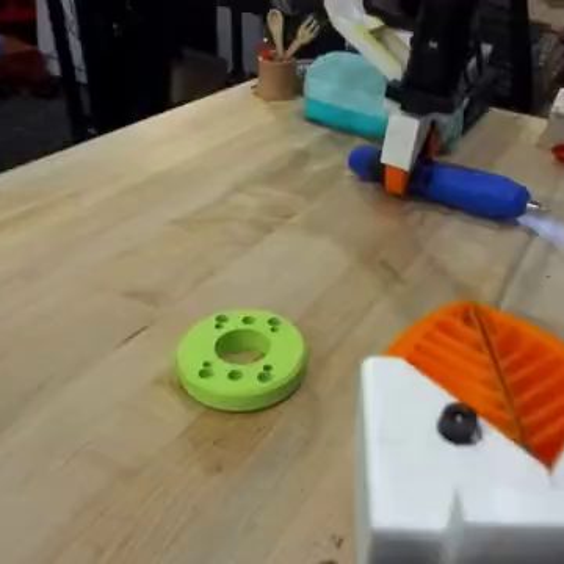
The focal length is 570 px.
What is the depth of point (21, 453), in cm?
33.3
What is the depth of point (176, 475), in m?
0.328
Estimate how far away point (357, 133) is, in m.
0.750
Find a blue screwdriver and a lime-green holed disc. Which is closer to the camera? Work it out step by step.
Blue screwdriver: at (480, 193), depth ~ 57.6 cm
Lime-green holed disc: at (232, 383), depth ~ 36.4 cm
Comparison: 36.4 < 57.6
Answer: lime-green holed disc
